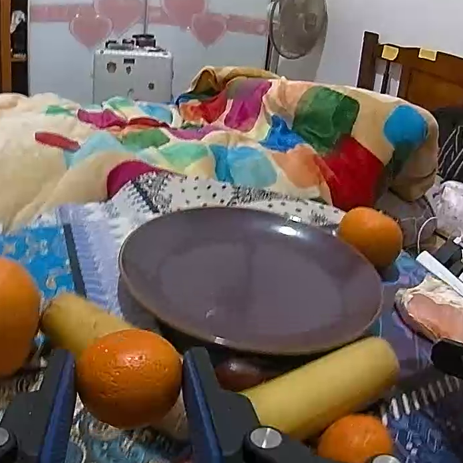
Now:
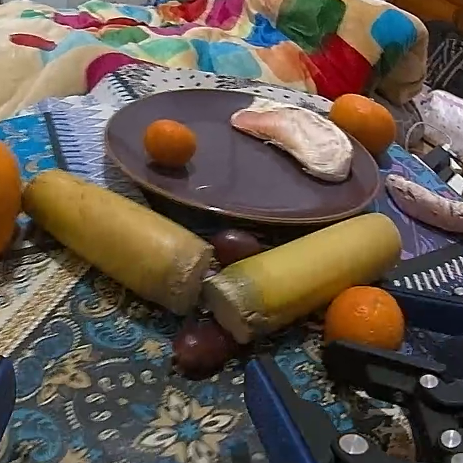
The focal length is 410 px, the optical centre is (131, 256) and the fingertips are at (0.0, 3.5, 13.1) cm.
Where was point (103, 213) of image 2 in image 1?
[113, 344]
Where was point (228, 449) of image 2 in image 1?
out of view
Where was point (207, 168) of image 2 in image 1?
[216, 294]
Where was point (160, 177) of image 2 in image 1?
[170, 305]
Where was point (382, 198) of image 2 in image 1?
[387, 313]
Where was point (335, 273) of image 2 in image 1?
[331, 402]
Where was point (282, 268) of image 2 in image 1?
[279, 400]
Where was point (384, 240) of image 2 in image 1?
[380, 367]
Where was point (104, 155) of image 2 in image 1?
[119, 276]
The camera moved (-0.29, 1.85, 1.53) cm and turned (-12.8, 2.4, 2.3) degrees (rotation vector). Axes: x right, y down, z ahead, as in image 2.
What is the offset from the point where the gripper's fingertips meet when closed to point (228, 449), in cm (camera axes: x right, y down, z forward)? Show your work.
In image 1: out of view, so can't triangulate
Depth by eye ≈ 13.2 cm
Right of the camera ≈ 3.5 cm
Down from the camera ≈ 6.9 cm
Offset = (right, down, depth) - fingertips = (3.5, 6.9, 13.2) - (0.0, 3.5, 13.1) = (3.5, 3.4, 0.1) cm
Would closing now pinch that exact spot? no
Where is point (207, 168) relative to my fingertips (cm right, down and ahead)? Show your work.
In image 1: (216, 294)
Lens distortion: too large to triangulate
Depth by eye ≈ 26.6 cm
Right of the camera ≈ 5.1 cm
Down from the camera ≈ -5.9 cm
Offset = (right, down, depth) - fingertips = (5.1, -5.9, 26.6) - (0.0, 3.5, 13.1) = (5.1, -9.4, 13.5) cm
Would closing now pinch that exact spot? no
